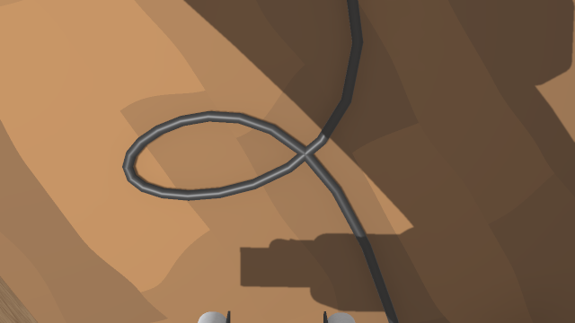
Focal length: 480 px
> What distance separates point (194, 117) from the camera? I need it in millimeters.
~223 mm
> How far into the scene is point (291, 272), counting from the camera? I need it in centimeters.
~24.5 cm
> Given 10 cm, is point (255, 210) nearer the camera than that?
no
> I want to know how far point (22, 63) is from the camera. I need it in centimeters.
~22.2 cm
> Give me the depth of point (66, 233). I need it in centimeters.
~24.0 cm
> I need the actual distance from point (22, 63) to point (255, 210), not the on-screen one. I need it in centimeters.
~12.7 cm
